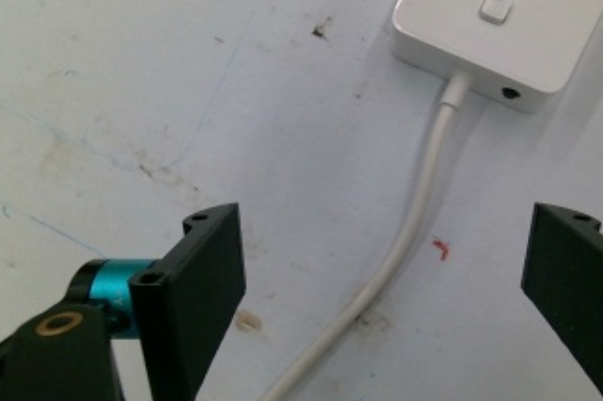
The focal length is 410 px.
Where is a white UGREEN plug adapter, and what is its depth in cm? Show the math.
Location: (512, 41)
Edge pixels: (398, 55), (579, 55)
Span in the image = 579 - 398 = 181 px
Physical span ≈ 8.5 cm
Depth = focal length × physical span / span in the image = 410 × 8.5 / 181 = 19.3 cm
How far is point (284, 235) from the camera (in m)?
0.22
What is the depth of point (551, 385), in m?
0.20
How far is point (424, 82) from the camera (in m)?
0.22
